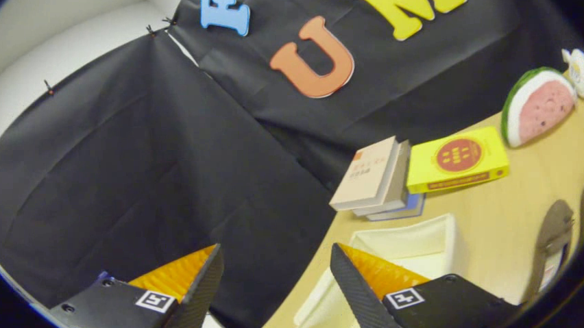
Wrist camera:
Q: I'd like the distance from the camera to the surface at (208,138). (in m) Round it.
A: 0.96 m
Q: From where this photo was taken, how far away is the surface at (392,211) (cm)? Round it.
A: 53 cm
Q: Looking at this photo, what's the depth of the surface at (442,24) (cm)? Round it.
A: 45 cm
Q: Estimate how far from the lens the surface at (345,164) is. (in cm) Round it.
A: 106 cm
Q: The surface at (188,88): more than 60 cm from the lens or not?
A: yes
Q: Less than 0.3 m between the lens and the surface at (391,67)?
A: no
